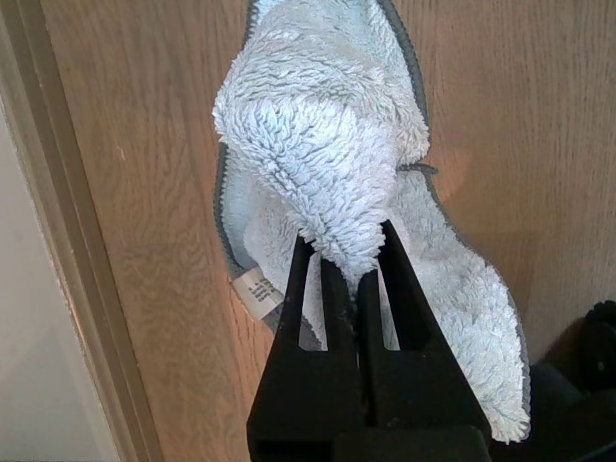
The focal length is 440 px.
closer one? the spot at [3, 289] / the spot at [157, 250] the spot at [3, 289]
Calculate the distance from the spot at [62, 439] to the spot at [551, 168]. around 59.6 cm
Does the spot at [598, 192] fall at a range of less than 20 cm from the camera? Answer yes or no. no
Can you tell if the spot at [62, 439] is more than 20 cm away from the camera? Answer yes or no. yes
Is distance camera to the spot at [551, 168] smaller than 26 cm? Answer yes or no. no
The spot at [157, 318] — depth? around 57.1 cm
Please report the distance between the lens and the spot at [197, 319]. around 57.0 cm
